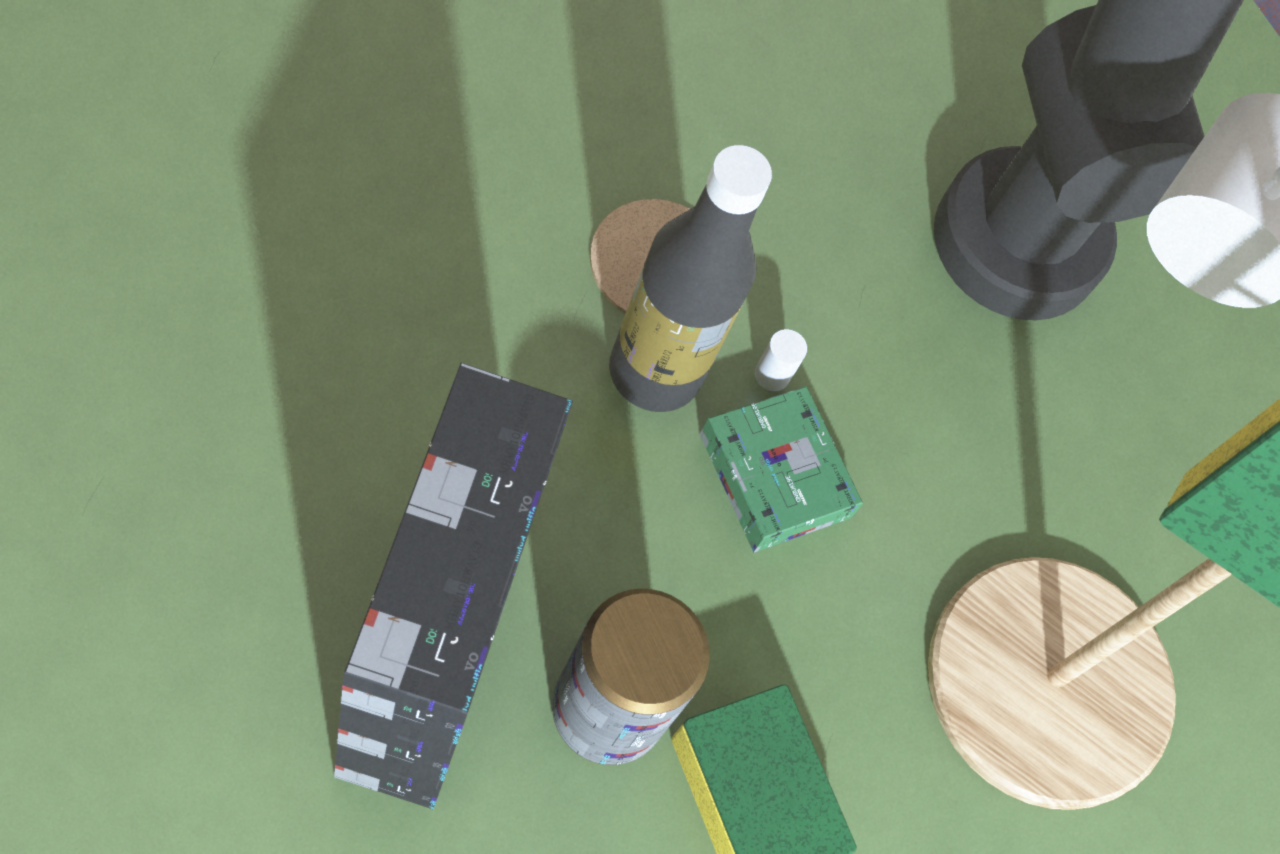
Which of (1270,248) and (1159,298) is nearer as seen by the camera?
(1270,248)

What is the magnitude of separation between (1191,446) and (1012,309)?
0.481 ft

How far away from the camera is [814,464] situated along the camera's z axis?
104.1cm

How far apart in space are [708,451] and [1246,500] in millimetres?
495

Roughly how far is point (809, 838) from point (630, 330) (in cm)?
30.4

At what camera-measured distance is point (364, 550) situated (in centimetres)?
99.6

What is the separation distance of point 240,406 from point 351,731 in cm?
25.7

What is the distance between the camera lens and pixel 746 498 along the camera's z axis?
1024 millimetres

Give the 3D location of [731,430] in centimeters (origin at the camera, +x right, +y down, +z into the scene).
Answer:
(5.5, 0.2, 104.0)

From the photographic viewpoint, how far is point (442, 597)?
0.774m

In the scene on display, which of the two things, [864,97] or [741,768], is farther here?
[864,97]

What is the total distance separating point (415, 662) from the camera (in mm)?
760

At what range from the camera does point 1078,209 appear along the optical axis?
102.4cm

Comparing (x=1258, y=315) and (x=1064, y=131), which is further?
(x=1258, y=315)

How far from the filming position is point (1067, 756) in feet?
3.308

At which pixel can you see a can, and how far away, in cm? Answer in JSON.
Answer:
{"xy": [629, 676], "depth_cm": 86.7}

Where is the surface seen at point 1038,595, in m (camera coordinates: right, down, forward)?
(0.241, 0.102, 1.047)

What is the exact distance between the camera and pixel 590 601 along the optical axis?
3.309 ft
